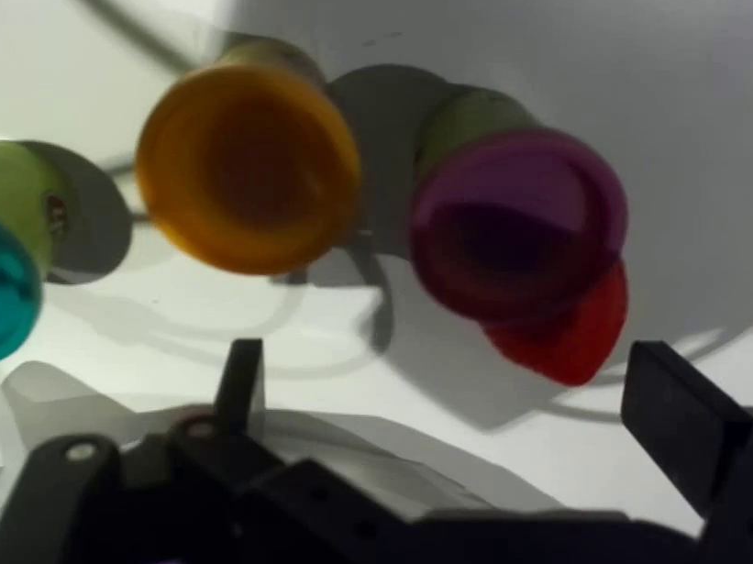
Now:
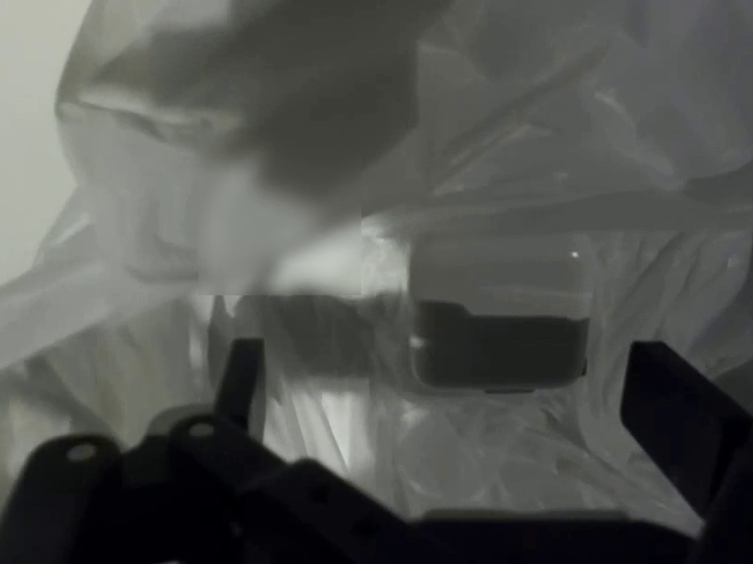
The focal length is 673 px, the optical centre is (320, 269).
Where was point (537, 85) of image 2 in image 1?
hidden
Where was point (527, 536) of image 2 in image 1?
on the gripper
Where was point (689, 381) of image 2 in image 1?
on the gripper
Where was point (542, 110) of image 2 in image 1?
hidden
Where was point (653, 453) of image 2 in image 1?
on the gripper
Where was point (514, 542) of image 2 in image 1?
on the gripper
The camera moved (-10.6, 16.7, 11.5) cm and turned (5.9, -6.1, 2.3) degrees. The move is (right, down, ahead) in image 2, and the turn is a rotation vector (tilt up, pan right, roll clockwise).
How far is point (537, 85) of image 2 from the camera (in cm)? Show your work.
In image 1: hidden, so can't triangulate
Depth ≈ 16.4 cm
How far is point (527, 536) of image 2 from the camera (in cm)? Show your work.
In image 1: it moves with the camera, so can't triangulate
Depth ≈ 9.2 cm
